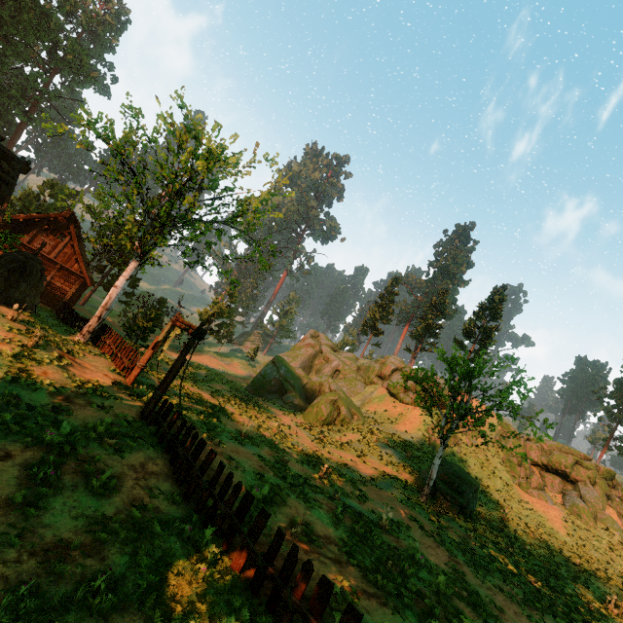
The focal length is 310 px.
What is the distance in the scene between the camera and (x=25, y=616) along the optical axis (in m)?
4.00

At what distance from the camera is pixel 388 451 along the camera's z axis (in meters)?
25.9

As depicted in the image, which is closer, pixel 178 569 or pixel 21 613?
pixel 21 613

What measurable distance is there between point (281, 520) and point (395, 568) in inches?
147

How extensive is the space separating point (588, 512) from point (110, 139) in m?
45.2

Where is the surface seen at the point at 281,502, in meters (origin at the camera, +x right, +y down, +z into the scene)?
(-1.00, 6.47, 10.53)

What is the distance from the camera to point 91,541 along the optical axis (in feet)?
19.3

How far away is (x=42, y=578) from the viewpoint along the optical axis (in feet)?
15.8

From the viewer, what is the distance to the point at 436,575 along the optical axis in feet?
36.1

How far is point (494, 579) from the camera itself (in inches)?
551

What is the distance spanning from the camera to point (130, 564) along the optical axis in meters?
5.61

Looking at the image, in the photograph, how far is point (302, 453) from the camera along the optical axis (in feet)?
59.1

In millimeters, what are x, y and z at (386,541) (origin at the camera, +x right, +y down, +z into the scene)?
(2787, 8505, 11508)

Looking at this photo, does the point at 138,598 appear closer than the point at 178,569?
Yes

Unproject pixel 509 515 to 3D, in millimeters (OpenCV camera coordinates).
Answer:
(15054, 15498, 23672)

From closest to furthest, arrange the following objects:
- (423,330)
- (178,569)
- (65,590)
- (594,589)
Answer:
(65,590) → (178,569) → (594,589) → (423,330)

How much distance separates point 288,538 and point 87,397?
8033 millimetres

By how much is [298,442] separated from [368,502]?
6.88 meters

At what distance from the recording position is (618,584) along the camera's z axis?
19438mm

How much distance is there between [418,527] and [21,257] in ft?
82.6

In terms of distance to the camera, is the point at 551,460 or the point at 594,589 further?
the point at 551,460

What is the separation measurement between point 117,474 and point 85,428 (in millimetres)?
2038

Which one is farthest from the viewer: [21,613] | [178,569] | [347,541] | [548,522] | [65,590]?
[548,522]
